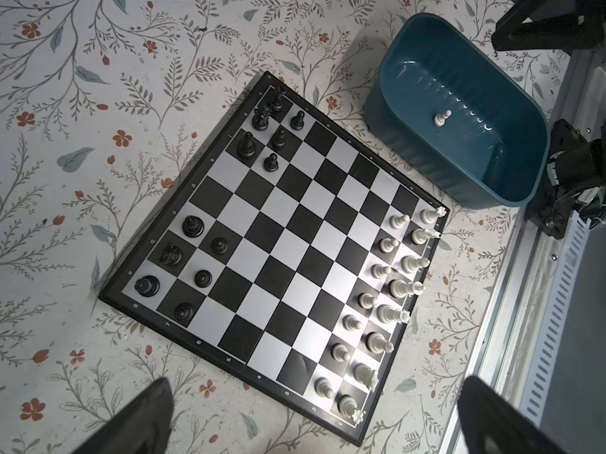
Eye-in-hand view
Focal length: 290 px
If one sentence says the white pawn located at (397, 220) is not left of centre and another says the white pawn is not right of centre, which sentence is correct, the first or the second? The first
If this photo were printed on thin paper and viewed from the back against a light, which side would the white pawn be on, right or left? Left
